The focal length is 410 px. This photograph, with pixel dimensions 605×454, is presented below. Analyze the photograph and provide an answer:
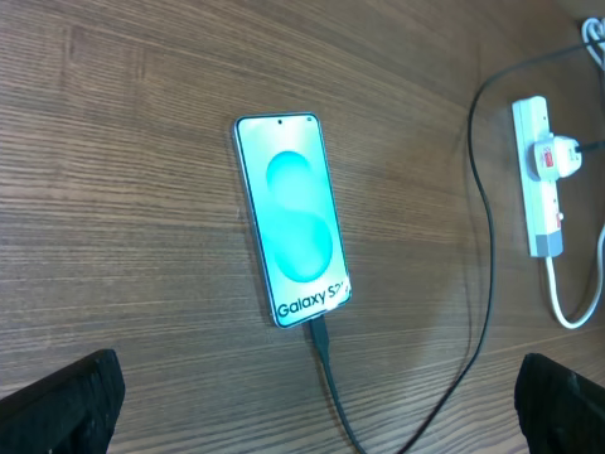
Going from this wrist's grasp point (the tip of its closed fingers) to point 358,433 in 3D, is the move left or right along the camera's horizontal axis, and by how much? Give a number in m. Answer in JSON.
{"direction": "right", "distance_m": 0.041}

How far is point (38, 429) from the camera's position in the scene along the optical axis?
0.229 feet

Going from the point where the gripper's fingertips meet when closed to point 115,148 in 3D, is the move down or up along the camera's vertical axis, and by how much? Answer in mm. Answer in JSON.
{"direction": "up", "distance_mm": 78}

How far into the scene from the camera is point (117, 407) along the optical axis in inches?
3.78

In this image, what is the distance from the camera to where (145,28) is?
0.802ft

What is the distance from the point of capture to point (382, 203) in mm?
354

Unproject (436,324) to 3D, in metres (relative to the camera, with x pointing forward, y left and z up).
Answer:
(0.391, -0.131, -0.095)

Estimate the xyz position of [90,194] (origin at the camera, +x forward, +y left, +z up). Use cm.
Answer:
(22.4, 11.3, 1.7)

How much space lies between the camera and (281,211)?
11.18 inches

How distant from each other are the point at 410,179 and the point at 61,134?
0.909ft

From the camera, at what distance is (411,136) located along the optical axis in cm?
38.2

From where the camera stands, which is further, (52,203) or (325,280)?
(325,280)

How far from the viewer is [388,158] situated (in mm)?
362

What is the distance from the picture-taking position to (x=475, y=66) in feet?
1.494

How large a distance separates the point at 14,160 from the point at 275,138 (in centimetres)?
14.7

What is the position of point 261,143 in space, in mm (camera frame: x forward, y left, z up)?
(277, 27, 56)

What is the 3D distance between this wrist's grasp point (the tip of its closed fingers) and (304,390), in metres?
0.219

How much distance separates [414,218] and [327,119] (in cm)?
12.8

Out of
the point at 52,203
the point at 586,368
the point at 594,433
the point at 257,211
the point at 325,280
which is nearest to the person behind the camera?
the point at 594,433

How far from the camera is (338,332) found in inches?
12.55

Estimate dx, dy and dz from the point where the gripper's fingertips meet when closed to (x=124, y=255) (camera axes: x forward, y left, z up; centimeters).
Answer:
(13.7, 10.3, 1.8)

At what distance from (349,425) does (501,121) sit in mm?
389

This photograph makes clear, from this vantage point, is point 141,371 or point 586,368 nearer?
point 141,371

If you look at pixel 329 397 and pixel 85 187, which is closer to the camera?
pixel 85 187

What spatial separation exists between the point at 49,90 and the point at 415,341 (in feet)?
1.085

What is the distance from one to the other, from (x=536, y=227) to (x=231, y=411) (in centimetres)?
43.6

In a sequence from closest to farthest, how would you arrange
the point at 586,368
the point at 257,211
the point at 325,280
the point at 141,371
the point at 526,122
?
the point at 141,371 → the point at 257,211 → the point at 325,280 → the point at 526,122 → the point at 586,368
